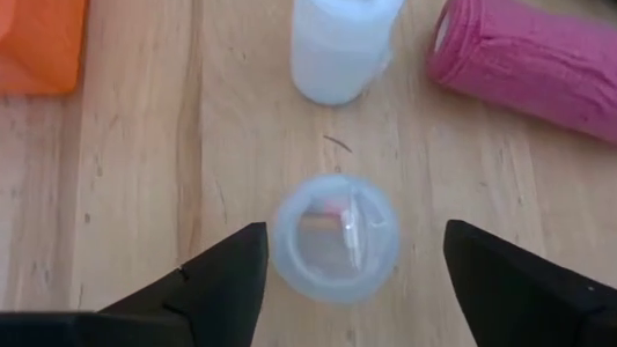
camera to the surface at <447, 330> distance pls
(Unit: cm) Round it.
roughly 14 cm
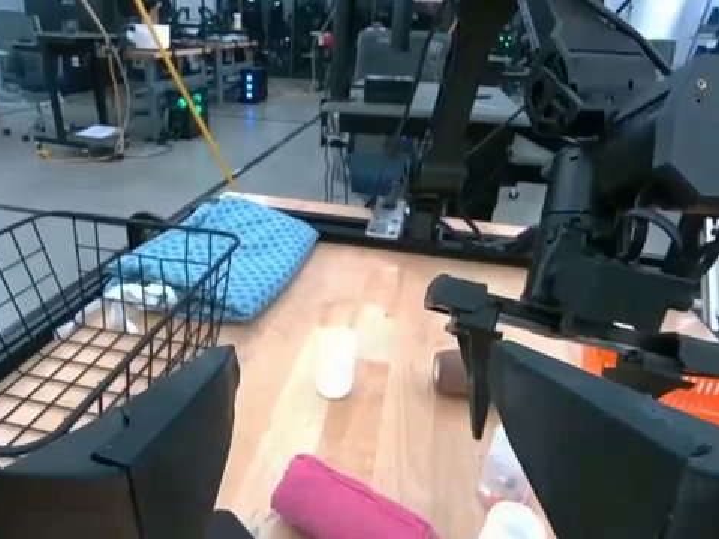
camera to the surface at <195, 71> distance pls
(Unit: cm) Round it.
roughly 479 cm
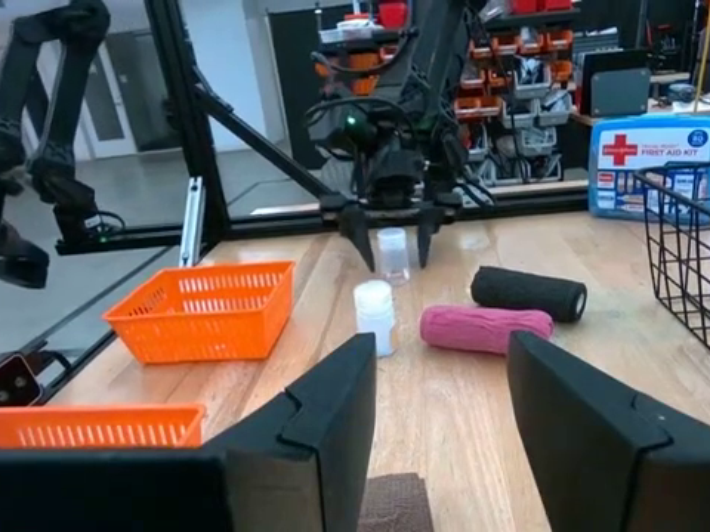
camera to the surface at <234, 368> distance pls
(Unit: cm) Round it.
roughly 43 cm
